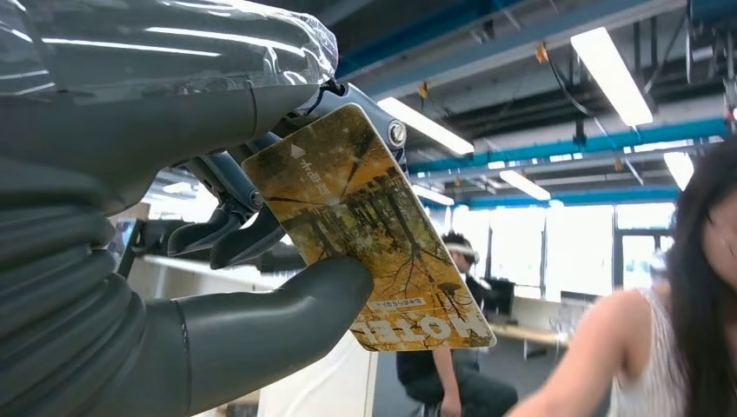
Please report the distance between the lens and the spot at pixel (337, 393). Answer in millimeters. 572 mm.
